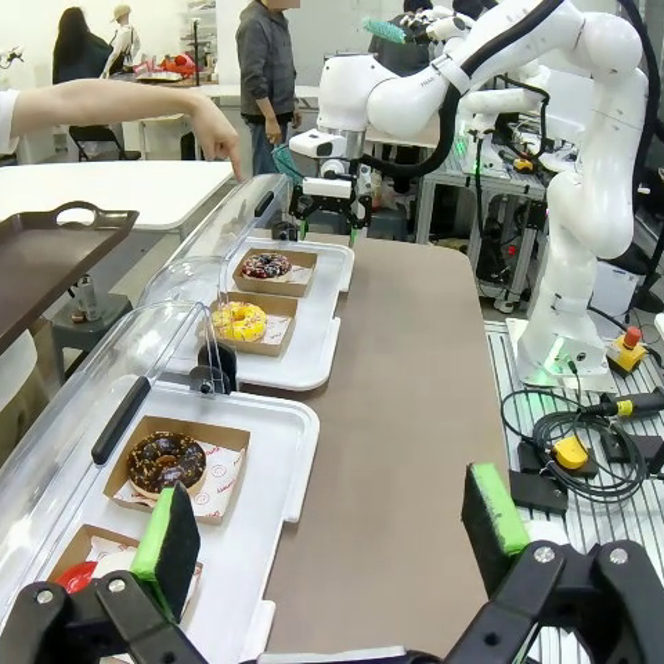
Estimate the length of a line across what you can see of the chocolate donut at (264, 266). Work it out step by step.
Actual size: about 9.2 cm
Opposite edges: (242, 266), (291, 266)
Apparent size = 291 - 242 = 49 px
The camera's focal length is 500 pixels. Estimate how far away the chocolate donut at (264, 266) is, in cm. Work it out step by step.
Depth = focal length * actual size / apparent size = 500 * 9.2 / 49 = 93.9 cm
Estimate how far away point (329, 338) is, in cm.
76.9
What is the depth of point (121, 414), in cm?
38.3
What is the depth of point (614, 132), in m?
0.642
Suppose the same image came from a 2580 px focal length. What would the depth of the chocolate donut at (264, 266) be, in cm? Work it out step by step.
Depth = focal length * actual size / apparent size = 2580 * 9.2 / 49 = 484.4 cm
